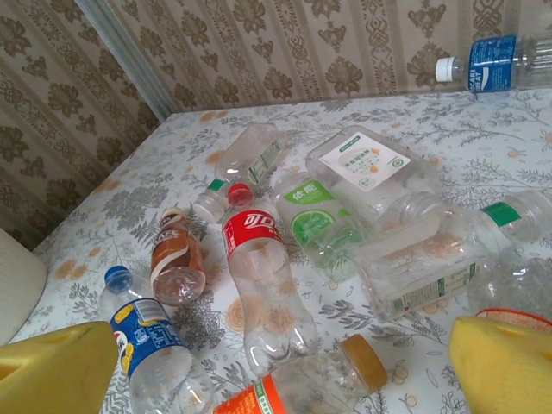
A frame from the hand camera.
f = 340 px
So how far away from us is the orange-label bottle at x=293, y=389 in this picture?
Relative to the camera, the orange-label bottle at x=293, y=389 sits at a depth of 0.227 m.

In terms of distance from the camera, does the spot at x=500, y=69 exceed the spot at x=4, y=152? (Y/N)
N

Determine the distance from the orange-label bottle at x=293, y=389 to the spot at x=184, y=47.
A straight line from the orange-label bottle at x=293, y=389 to the spot at x=184, y=47 would be 0.697 m long.

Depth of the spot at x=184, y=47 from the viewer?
The spot at x=184, y=47 sits 0.706 m from the camera.

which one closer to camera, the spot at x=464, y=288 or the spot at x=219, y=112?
Of the spot at x=464, y=288 and the spot at x=219, y=112, the lower depth value goes to the spot at x=464, y=288.

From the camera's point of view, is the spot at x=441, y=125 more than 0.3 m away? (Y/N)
Y

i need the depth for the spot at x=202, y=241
From where the picture was taken, the spot at x=202, y=241 is about 0.455 m away.

